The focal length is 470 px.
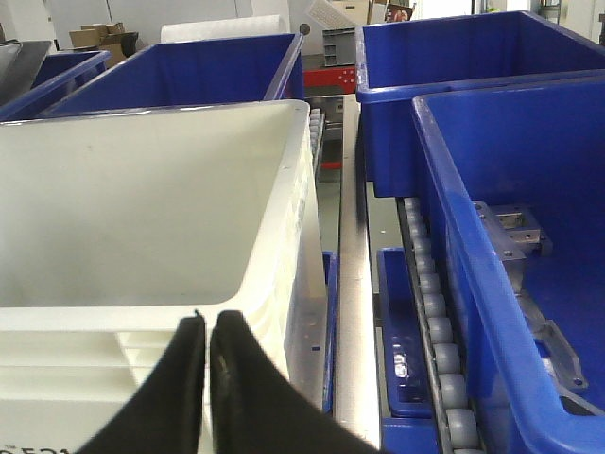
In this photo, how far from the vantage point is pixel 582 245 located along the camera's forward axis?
558 millimetres

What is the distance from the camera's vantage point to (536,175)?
61.2cm

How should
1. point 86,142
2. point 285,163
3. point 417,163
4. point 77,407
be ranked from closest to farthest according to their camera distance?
point 77,407
point 285,163
point 86,142
point 417,163

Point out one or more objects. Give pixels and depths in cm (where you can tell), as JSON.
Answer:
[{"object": "metal bracket", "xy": [514, 227], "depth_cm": 57.7}, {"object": "roller lane", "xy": [436, 331], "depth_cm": 47.1}, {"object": "grey crate", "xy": [341, 43]}]

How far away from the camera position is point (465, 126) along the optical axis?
58.5cm

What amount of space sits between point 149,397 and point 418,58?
3.293 ft

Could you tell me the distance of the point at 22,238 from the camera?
20.52 inches

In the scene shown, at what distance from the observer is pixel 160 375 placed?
0.09 metres

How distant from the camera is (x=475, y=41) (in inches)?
37.86

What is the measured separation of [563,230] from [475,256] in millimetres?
354

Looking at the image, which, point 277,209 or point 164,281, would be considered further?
point 164,281

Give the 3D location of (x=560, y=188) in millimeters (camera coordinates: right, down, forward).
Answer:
(338, -30, 618)

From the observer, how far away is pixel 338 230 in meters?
0.60

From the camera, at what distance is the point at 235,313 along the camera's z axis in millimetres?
114

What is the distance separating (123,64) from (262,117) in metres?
0.54

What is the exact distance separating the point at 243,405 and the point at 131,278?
50.0 cm

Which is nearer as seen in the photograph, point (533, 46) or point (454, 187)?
point (454, 187)

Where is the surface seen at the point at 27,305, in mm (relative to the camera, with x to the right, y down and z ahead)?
(-312, 108, 538)
